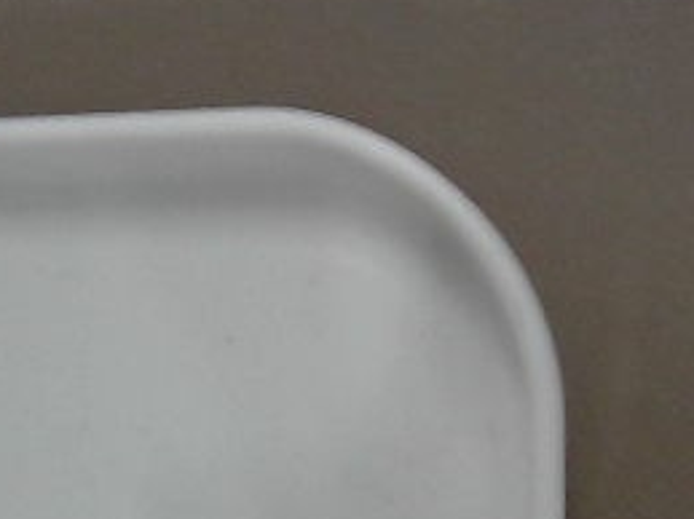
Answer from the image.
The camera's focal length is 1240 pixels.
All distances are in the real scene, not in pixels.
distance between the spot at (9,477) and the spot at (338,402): 0.049m
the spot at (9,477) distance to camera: 0.179m
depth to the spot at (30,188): 0.180m
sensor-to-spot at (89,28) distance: 0.210m
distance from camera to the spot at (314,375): 0.171m
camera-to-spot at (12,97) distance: 0.216m
